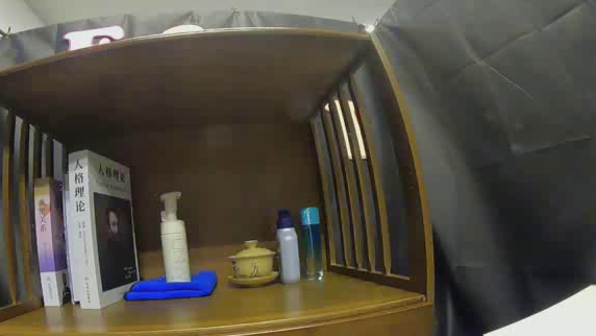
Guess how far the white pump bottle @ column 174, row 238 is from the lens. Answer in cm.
50.0 cm
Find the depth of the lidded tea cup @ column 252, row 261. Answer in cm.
50.5 cm
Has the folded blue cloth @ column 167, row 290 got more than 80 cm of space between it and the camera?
no
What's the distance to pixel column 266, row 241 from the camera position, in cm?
63.9 cm
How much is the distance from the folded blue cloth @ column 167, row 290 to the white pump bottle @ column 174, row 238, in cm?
10.1 cm
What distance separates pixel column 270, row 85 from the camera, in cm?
53.0 cm
